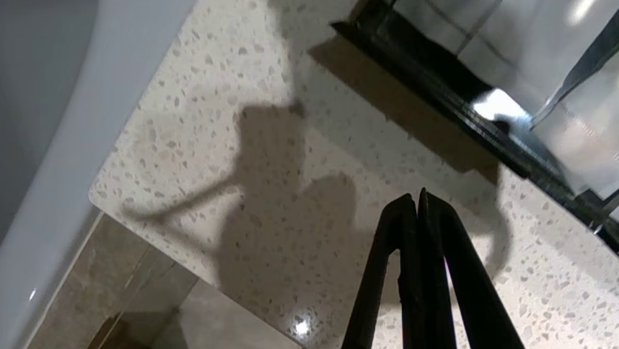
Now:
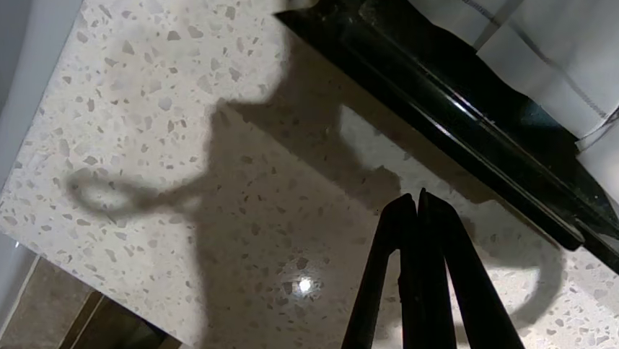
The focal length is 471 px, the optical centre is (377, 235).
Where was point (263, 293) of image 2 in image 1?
[297, 251]
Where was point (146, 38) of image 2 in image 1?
[223, 52]
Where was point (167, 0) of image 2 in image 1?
[240, 26]
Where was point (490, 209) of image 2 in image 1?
[471, 178]
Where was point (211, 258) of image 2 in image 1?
[258, 222]
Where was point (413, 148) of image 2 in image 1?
[414, 131]
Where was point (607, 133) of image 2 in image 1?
[551, 111]
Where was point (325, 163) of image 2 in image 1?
[349, 143]
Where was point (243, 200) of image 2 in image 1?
[285, 174]
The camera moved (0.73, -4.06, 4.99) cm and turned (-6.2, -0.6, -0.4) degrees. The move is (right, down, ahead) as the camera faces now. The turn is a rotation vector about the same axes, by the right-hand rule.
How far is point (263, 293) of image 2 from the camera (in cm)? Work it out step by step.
Match in image 1: (297, 251)
Lens distortion: small
Without the rotation = (297, 251) rotated by (6.2, 0.6, 0.4) degrees = (302, 199)
Parallax in y = 199 − 293 = -94 px
Pixels from centre = 199 − 235 = -36 px
Depth = (focal length × move down − pixels from centre × move ahead) / parallax = (471 × (-4.06) − (-36) × 4.99) / (-94) = (-1912.26 − (-179.64)) / (-94) = -1732.62 / (-94) = 18.4 cm
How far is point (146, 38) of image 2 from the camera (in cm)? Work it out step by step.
Match in image 1: (223, 52)
Lens distortion: small
Without the rotation = (223, 52) rotated by (6.2, 0.6, 0.4) degrees = (222, -10)
Parallax in x = 222 − 146 = 76 px
Pixels from centre = 222 − 377 = -155 px
Depth = (focal length × move right − pixels from centre × move ahead) / parallax = (471 × 0.73 − (-155) × 4.99) / 76 = (343.83 − (-773.45)) / 76 = 1117.28 / 76 = 14.7 cm
